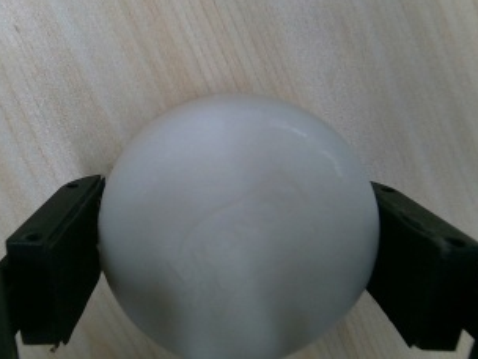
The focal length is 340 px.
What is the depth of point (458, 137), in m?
0.107
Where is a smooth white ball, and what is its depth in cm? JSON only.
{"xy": [239, 210], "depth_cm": 6.6}
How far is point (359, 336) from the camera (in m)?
0.121
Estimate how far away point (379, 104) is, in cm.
10.5
